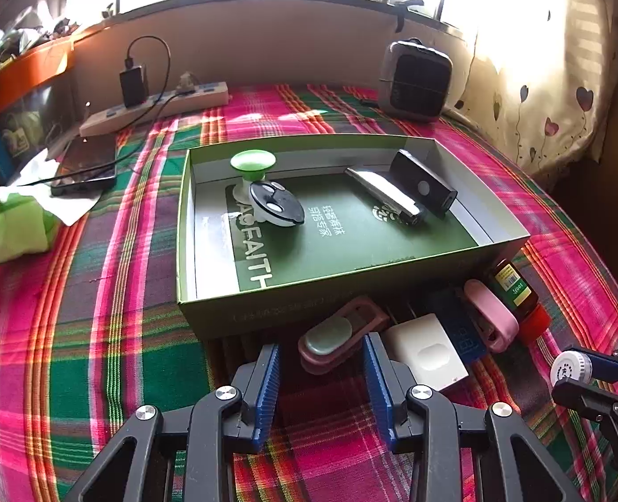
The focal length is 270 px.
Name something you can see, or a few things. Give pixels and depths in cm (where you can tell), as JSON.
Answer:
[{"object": "phone", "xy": [86, 163]}, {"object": "power strip", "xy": [157, 108], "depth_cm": 33.1}, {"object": "red cap", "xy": [534, 325], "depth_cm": 12.3}, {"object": "white block", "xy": [427, 354], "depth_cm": 11.4}, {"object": "black disc", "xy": [275, 202], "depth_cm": 17.5}, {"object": "silver lighter", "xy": [385, 194], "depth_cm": 21.0}]

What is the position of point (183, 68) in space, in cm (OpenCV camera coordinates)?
(-25.5, -37.1, 41.7)

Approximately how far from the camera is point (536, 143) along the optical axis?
17.36 inches

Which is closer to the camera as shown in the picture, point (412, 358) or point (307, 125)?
point (412, 358)

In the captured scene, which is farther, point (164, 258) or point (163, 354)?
point (164, 258)

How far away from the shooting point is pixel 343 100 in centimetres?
43.3

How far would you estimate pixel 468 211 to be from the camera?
0.750 ft

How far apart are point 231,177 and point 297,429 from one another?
7.75 inches

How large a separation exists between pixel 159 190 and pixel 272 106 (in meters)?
0.246

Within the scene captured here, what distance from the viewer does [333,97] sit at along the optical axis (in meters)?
0.437

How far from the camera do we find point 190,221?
169 millimetres

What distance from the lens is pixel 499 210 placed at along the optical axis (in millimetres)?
192

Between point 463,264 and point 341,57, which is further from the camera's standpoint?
point 341,57

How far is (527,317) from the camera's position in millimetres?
127

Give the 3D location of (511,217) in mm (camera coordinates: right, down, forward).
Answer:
(167, -31, 181)

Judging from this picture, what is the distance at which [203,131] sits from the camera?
0.943 feet

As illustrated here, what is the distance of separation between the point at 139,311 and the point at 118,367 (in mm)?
36

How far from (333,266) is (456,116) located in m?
0.517
